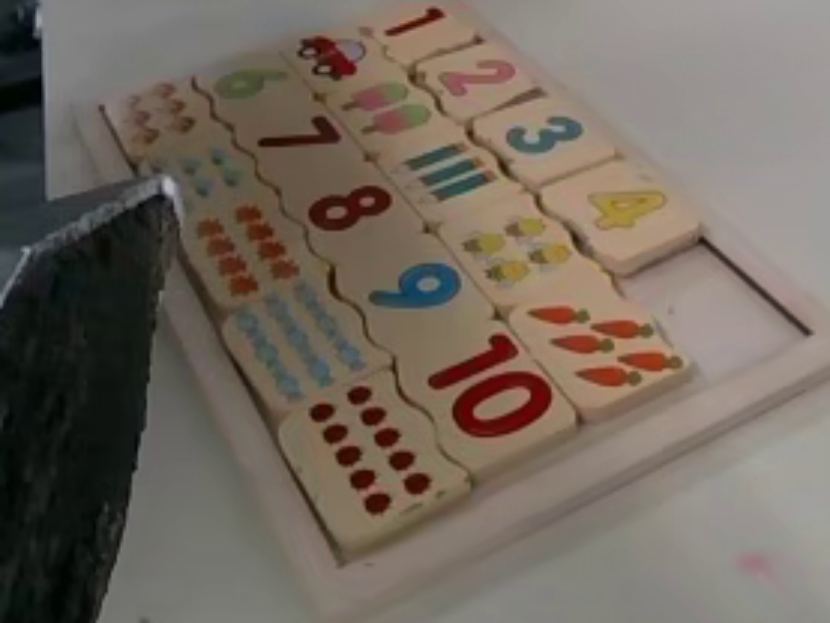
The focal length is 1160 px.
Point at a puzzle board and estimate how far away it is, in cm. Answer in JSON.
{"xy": [453, 312], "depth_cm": 26.3}
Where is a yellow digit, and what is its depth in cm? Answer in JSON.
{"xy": [621, 208], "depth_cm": 28.6}
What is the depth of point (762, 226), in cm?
28.6
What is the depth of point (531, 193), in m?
0.298
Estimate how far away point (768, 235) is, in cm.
28.3
